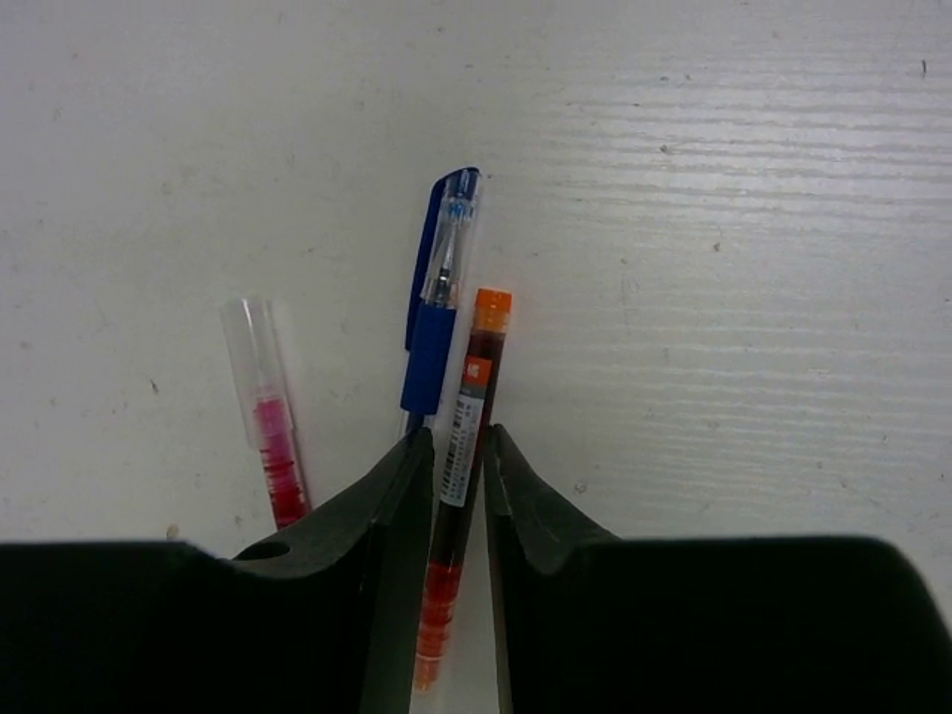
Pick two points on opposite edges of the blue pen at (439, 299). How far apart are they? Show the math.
Actual span ≈ 1.3 cm
Edges: (411, 294), (456, 303)
Span in pixels = √((456 - 411)² + (303 - 294)²) = 46 px
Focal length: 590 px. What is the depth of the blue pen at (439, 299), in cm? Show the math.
Depth = focal length · actual span / span in pixels = 590 · 1.3 / 46 = 16.7 cm
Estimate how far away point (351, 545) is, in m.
0.075
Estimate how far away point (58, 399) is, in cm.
18.5
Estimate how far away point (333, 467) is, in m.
0.168
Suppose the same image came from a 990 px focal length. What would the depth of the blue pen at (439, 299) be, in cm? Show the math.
Depth = focal length · actual span / span in pixels = 990 · 1.3 / 46 = 28.0 cm
